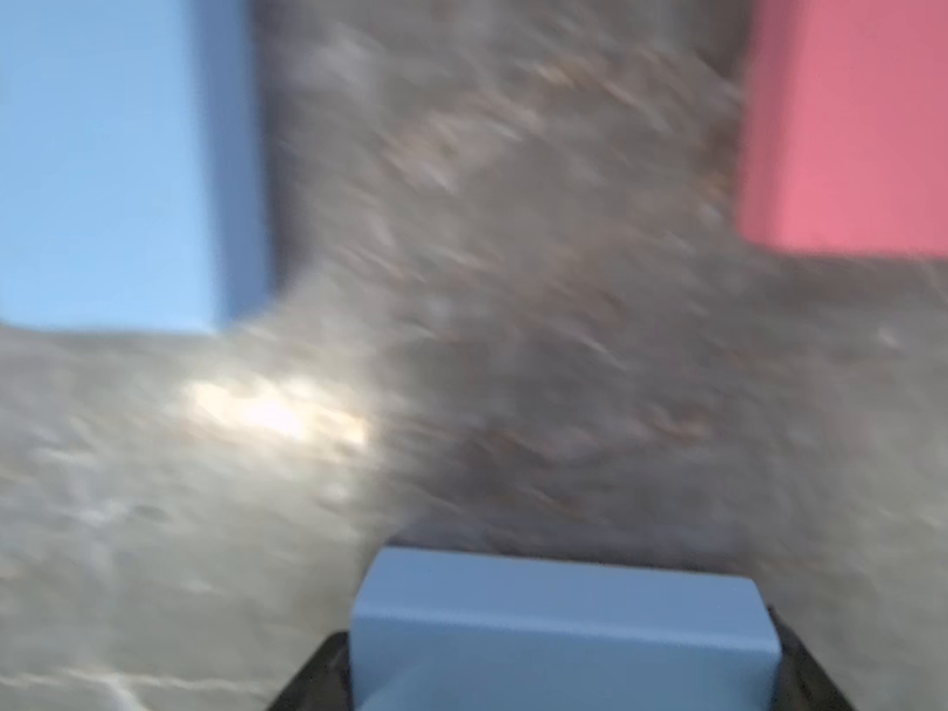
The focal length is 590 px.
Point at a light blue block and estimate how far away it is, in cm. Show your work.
Pixel: (534, 673)
Opposite edges: (351, 657), (771, 695)
Span in the image = sqrt((771 - 351)^2 + (695 - 657)^2) = 422 px
Actual span ≈ 5.9 cm
Depth = focal length * actual span / span in the image = 590 * 5.9 / 422 = 8.2 cm
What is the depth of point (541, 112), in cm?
8.0
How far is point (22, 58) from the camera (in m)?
0.065
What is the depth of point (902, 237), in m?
0.071
